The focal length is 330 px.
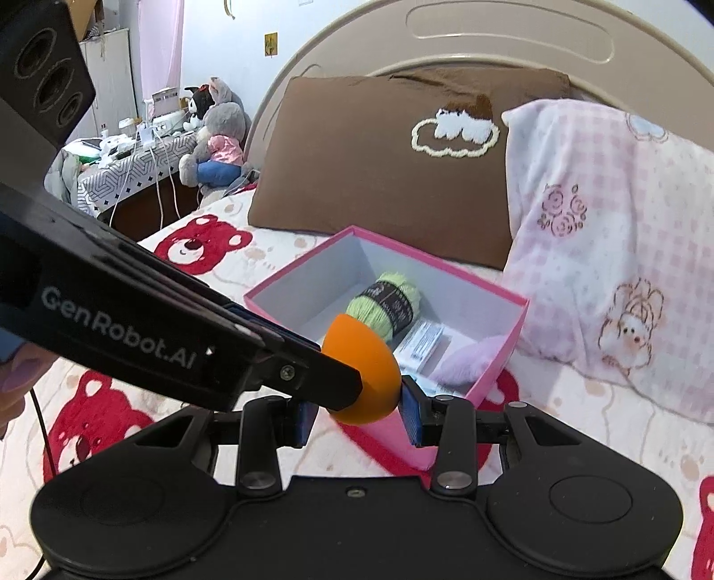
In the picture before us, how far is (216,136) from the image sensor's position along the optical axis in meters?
1.02

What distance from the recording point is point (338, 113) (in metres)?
0.59

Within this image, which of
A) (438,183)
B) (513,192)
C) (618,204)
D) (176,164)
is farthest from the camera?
(176,164)

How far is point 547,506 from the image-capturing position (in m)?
0.04

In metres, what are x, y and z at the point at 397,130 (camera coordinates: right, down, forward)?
(0.075, -0.316, 0.527)

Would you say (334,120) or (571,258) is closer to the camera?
(571,258)

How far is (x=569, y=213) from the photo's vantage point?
36.2cm

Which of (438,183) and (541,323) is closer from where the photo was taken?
(541,323)

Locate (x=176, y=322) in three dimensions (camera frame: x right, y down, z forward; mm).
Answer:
(-35, 3, 58)

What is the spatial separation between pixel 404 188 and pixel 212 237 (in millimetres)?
443

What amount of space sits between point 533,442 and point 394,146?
56.6 cm

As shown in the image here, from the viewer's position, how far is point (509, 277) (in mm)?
436

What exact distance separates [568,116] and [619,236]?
177 millimetres

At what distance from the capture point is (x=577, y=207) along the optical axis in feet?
1.16

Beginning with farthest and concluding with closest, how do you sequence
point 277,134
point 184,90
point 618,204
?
point 184,90
point 277,134
point 618,204

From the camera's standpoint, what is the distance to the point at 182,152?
1.08m

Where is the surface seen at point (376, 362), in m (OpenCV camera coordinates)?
(0.009, 0.022, 0.134)

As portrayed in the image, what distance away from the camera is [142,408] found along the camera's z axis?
0.38 metres

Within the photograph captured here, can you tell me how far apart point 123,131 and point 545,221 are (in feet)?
5.52

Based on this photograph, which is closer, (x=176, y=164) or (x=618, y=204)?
(x=618, y=204)

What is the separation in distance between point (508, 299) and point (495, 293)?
0.063ft

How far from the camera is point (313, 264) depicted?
0.47m

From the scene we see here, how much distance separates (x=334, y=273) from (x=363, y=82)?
433mm
